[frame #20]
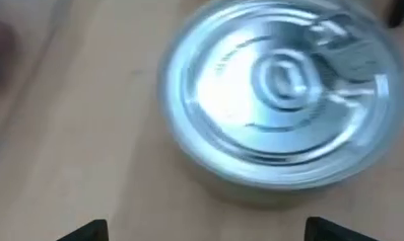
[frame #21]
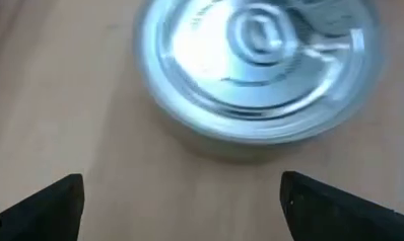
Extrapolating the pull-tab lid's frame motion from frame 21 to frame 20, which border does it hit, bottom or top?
Bottom.
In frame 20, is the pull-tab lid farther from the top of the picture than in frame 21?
Yes.
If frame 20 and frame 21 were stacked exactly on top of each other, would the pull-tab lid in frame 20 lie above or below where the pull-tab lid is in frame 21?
Below.
